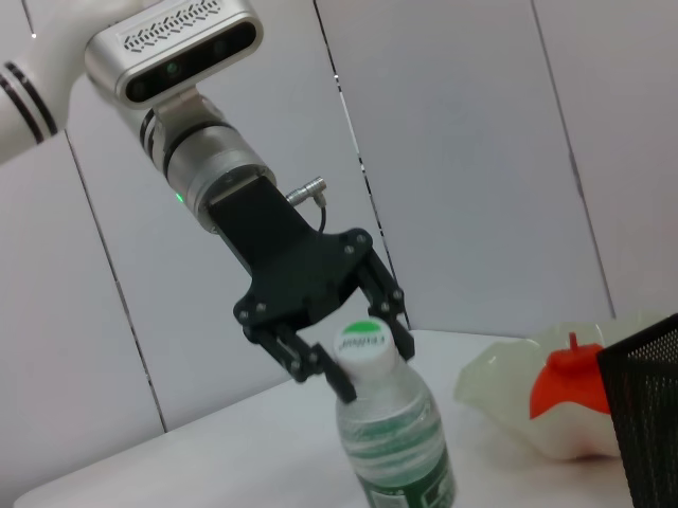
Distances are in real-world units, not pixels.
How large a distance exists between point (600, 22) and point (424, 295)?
0.484 meters

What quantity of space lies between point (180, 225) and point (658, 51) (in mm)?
608

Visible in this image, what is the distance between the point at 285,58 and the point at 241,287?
1.124ft

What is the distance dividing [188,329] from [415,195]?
36.9 cm

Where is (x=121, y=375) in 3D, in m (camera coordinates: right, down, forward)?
(-0.298, 0.159, 0.855)

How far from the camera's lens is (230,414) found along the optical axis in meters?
0.852

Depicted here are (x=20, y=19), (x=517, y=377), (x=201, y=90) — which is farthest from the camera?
(x=201, y=90)

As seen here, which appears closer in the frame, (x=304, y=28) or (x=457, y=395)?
(x=457, y=395)

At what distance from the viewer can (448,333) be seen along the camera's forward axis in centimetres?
94.0

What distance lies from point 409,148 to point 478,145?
5.41 inches

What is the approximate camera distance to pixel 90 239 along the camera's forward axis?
83.8 centimetres

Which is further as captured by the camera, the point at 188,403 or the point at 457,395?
the point at 188,403

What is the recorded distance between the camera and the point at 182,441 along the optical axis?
0.793 meters

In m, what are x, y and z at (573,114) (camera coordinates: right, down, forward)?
(0.226, -0.140, 0.644)

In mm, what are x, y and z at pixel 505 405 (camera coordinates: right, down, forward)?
(137, 129, 553)

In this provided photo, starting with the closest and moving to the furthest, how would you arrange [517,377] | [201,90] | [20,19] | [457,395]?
[457,395] → [517,377] → [20,19] → [201,90]

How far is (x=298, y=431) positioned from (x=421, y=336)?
31.7 centimetres

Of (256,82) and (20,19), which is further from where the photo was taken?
(256,82)

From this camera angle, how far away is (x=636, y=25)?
1.839 ft

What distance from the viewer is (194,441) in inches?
30.73

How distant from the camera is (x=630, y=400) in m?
0.340

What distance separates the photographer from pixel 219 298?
904 millimetres

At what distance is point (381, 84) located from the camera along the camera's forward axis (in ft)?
2.938
